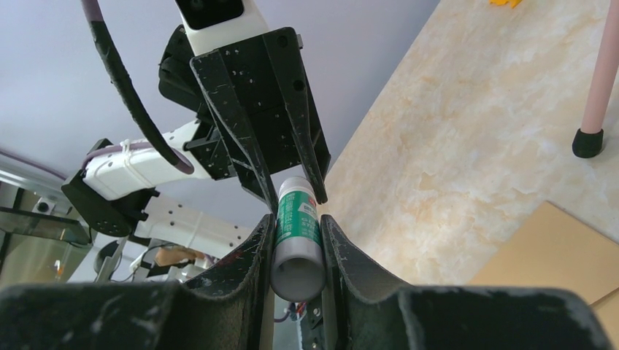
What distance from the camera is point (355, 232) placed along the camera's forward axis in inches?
22.92

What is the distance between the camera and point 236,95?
20.8 centimetres

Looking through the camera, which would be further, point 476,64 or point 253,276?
point 476,64

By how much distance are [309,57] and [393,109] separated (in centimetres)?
23.8

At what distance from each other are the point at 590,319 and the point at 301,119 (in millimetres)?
180

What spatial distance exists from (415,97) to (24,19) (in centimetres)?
76.7

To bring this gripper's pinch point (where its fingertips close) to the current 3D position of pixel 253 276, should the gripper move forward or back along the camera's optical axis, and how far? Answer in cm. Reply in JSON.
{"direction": "back", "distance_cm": 7.2}

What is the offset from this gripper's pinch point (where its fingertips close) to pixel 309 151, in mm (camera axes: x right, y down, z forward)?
(4, -36, 44)

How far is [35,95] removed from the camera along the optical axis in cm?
67.1

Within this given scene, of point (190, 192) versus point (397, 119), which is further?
point (190, 192)

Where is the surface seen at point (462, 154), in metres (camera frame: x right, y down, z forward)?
(0.206, -0.031, 0.425)

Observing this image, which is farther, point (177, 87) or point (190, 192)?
point (190, 192)

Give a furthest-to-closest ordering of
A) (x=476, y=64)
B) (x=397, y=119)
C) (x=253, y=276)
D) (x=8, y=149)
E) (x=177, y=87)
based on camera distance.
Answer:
(x=8, y=149) > (x=397, y=119) > (x=476, y=64) > (x=177, y=87) > (x=253, y=276)

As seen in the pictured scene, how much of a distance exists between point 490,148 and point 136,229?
0.513 metres

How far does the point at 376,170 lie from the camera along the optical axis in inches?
23.82

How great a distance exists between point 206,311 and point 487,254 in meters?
0.371

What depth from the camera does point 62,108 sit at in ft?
2.270

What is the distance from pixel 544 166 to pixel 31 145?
0.971 meters

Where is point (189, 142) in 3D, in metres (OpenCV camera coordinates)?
(-0.137, -0.039, 0.358)

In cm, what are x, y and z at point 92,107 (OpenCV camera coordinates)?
(-48.8, -15.6, 70.1)

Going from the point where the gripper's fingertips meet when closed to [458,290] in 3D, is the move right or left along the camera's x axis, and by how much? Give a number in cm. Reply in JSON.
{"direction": "right", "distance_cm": 2.0}

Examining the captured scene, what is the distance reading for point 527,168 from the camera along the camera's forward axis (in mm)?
334

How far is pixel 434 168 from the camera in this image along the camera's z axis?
46.5 cm

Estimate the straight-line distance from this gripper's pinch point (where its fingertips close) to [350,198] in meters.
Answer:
0.512

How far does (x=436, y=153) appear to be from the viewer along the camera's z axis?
47.4 cm

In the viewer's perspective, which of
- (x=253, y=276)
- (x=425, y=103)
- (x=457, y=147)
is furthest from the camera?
(x=425, y=103)

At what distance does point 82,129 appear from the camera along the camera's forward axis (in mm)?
719
